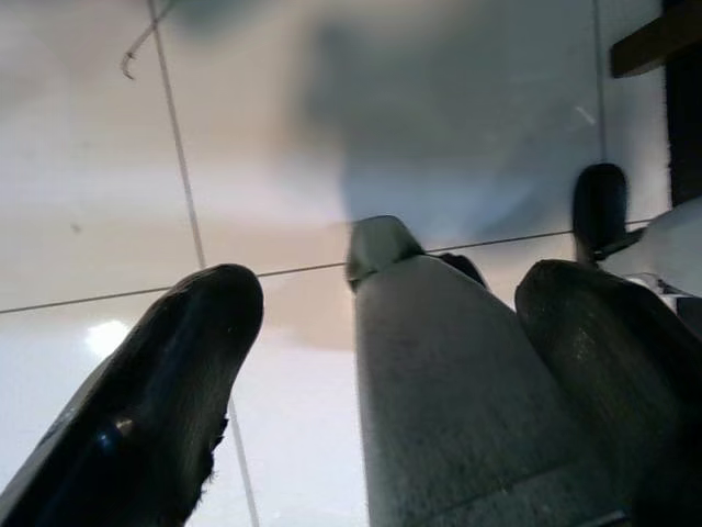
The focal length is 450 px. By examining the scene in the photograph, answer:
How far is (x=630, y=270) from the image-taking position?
0.475 meters

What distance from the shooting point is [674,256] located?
39.9 centimetres

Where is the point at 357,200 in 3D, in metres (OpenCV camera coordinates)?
(0.001, -0.085, 0.609)

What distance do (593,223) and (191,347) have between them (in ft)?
2.069

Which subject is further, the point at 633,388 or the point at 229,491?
the point at 229,491

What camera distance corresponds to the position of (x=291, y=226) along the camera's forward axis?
0.610 m

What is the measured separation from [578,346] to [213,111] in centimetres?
59.9

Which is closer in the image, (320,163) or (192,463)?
(192,463)

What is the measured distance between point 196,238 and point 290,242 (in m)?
0.127

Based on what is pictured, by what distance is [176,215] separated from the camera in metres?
0.604

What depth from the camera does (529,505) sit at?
0.082 metres

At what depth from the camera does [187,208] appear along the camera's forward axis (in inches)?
23.73

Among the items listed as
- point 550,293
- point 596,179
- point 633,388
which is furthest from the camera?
point 596,179

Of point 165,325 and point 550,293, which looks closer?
point 165,325

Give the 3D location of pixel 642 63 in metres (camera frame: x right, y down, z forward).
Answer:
(0.342, -0.239, 0.530)

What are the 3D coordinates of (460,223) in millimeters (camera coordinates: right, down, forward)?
(143, -55, 614)

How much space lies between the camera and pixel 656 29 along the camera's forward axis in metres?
0.501

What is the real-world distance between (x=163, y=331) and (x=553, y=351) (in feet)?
0.240

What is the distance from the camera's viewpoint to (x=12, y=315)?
62.1 centimetres

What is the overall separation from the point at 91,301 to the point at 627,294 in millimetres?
687

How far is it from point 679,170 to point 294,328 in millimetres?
567

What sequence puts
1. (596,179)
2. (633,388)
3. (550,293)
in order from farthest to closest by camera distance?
(596,179), (550,293), (633,388)

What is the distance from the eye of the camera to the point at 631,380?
2.71 inches
